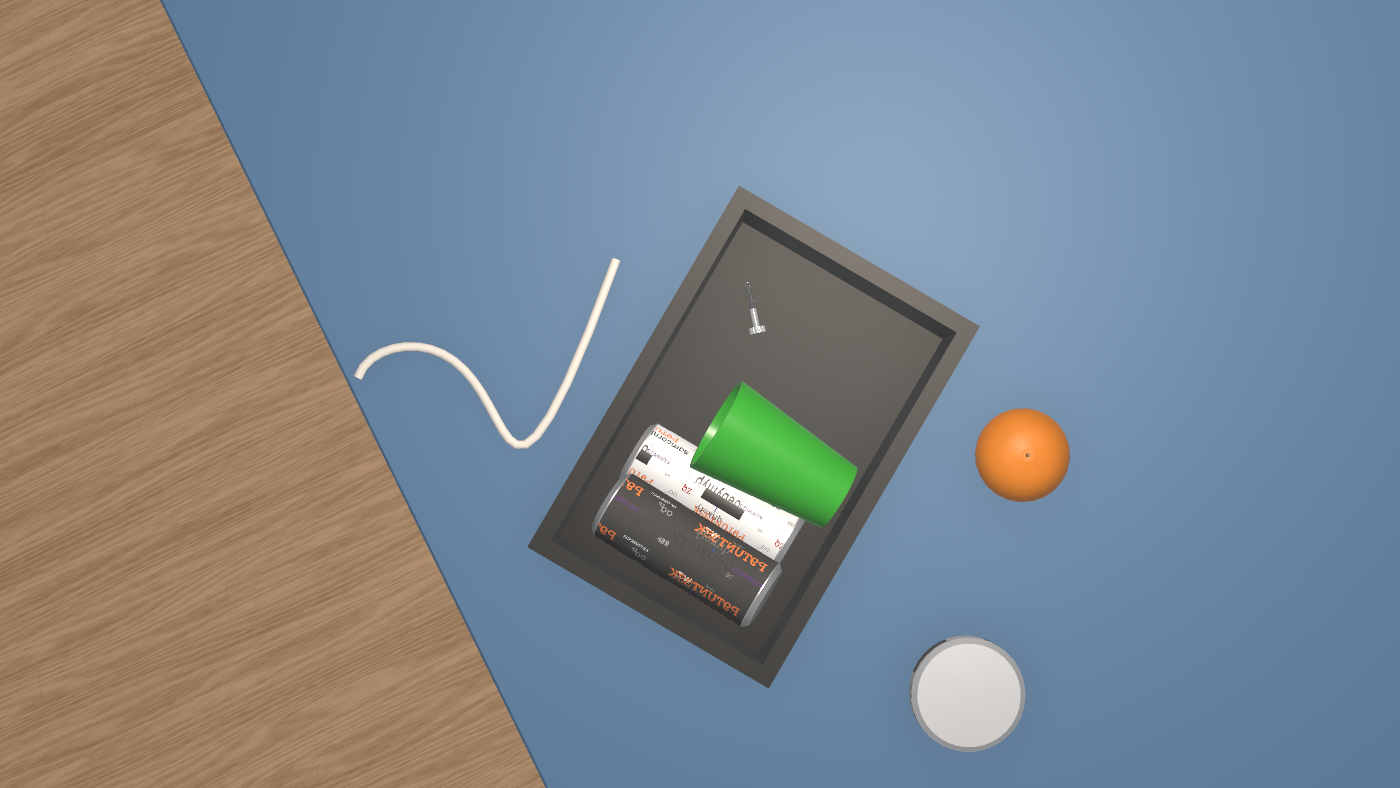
Tell me the distance from the viewpoint to the bolt at column 753, row 312. Use feet. Digits only.
6.9
Give me the range from the camera to the point at column 857, row 418. Use feet. Digits only.
7.0
Taking 12 feet as the threshold, is the can at column 686, row 549 beyond it from the camera?
No.
